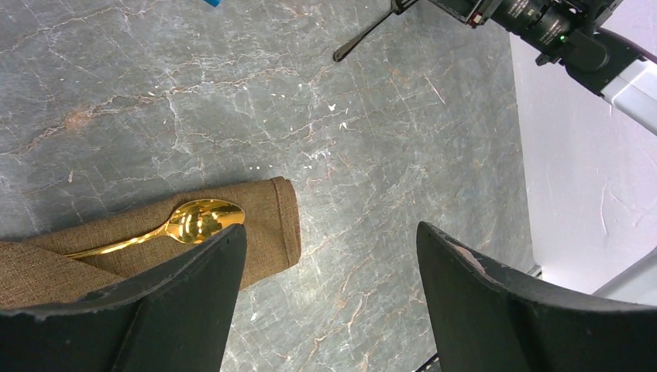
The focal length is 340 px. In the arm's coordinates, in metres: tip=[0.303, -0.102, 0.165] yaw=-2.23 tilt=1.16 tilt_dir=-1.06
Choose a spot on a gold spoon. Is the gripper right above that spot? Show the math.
Gold spoon: pixel (204, 216)
Going straight down, the gripper lands at: (200, 229)
Error right in the image ≈ -0.007 m
Error up in the image ≈ 0.009 m
Image right, in the arm's axes = (cos(yaw), sin(yaw)) = (cos(-2.23), sin(-2.23)) = (-0.612, -0.790)
Image up, in the arm's axes = (-sin(yaw), cos(yaw)) = (0.790, -0.612)
Move = error right × image right + error up × image up = -0.007 × (-0.612, -0.790) + 0.009 × (0.790, -0.612) = (0.011, 0.000) m
New position = tip + move = (0.303, -0.102) + (0.011, 0.000) = (0.314, -0.102) m
Length of the move = √(0.011² + 0.000²) = 0.011 m
Lined up (within 0.02 m)? 0.011 < 0.02, so yes
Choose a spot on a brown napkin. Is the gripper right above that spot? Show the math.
Brown napkin: pixel (266, 198)
Going straight down, the gripper lands at: (200, 229)
Error right in the image ≈ 0.038 m
Error up in the image ≈ 0.024 m
Image right, in the arm's axes = (cos(yaw), sin(yaw)) = (cos(-2.23), sin(-2.23)) = (-0.612, -0.790)
Image up, in the arm's axes = (-sin(yaw), cos(yaw)) = (0.790, -0.612)
Move = error right × image right + error up × image up = 0.038 × (-0.612, -0.790) + 0.024 × (0.790, -0.612) = (-0.004, -0.045) m
New position = tip + move = (0.303, -0.102) + (-0.004, -0.045) = (0.299, -0.147) m
Length of the move = √((-0.004)² + (-0.045)²) = 0.045 m
Lined up (within 0.02 m)? 0.045 ≥ 0.02, so no
